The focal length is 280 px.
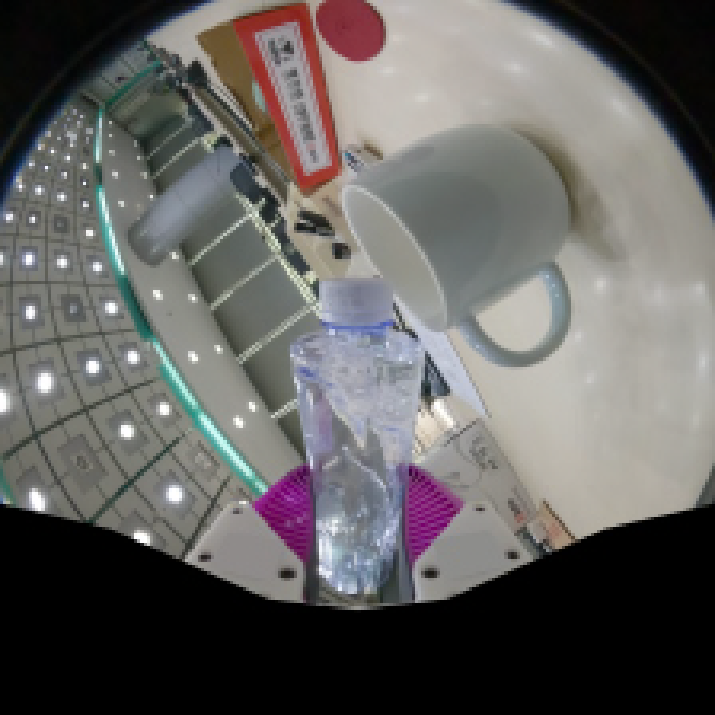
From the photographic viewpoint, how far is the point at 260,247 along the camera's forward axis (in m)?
5.340

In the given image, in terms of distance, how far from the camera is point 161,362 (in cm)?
299.1

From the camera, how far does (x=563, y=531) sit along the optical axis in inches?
13.54

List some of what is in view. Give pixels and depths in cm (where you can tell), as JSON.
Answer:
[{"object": "handle", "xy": [563, 308], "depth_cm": 10.7}, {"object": "clear plastic water bottle", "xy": [355, 432]}]

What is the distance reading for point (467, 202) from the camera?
8.3 cm

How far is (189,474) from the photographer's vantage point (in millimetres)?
2321

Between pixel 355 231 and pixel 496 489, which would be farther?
pixel 496 489

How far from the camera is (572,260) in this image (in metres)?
0.122

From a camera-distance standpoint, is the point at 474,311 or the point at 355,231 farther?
the point at 355,231

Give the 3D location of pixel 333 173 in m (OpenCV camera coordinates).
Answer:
(-0.039, -0.274, 0.354)

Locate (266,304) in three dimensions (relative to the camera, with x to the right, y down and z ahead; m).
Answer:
(-1.870, -1.033, 5.354)

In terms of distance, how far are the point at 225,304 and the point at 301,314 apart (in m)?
1.748

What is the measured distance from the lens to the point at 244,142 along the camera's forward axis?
4.988 ft

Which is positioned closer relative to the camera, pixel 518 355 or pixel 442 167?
pixel 442 167

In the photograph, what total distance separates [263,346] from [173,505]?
3898 millimetres

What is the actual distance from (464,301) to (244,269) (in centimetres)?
608.5

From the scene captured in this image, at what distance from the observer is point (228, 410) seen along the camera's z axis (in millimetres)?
3895

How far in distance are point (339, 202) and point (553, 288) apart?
0.418 meters
